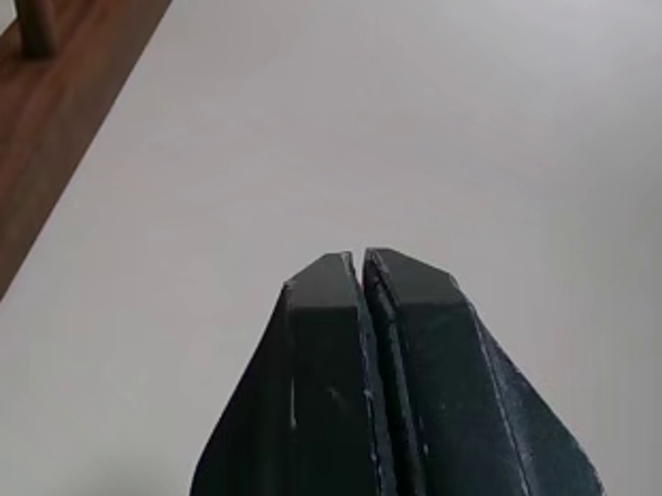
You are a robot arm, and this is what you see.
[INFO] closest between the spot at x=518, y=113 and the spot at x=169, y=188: The spot at x=169, y=188
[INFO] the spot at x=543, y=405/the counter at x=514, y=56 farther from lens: The counter at x=514, y=56
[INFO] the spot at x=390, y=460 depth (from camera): 2.6 inches
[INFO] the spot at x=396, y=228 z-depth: 7.0 inches
